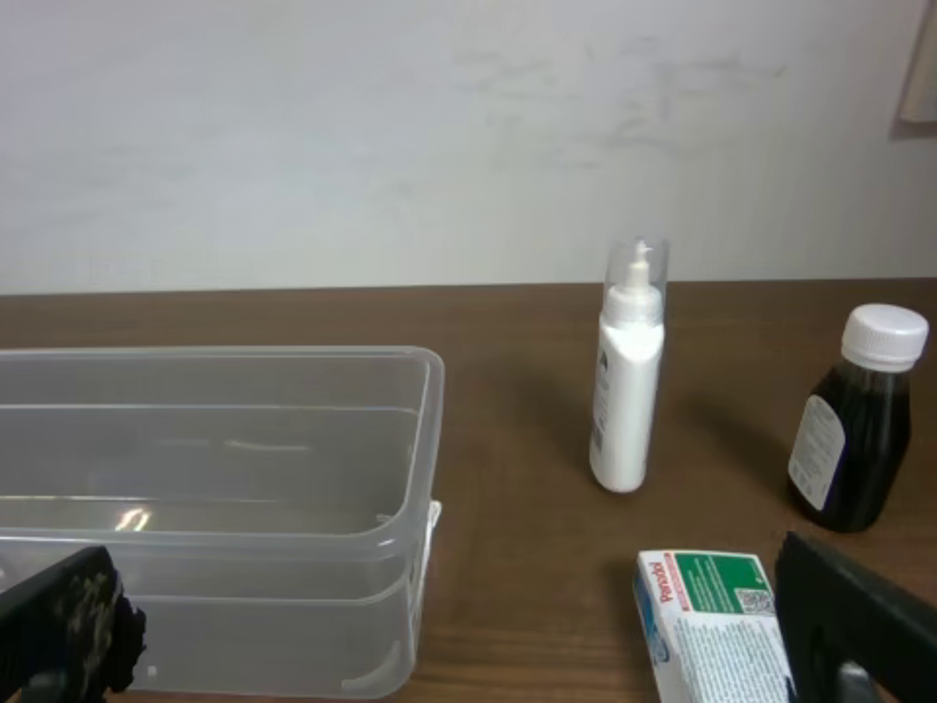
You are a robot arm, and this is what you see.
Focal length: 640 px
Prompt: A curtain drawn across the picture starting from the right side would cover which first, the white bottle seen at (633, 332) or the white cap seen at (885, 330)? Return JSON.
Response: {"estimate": "the white cap"}

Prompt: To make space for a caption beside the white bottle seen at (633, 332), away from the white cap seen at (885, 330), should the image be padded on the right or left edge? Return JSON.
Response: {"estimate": "left"}

